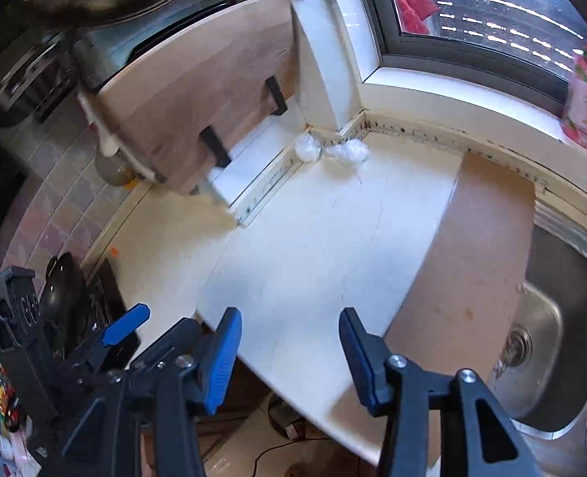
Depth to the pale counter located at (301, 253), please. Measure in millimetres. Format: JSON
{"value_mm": 399}

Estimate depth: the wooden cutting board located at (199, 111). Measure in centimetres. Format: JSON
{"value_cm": 29.0}

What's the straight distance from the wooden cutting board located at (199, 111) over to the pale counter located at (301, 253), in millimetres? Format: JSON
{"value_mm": 266}

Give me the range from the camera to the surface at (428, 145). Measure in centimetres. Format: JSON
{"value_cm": 41.9}

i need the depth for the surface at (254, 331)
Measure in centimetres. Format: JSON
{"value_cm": 35.5}

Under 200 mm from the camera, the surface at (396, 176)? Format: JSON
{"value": false}

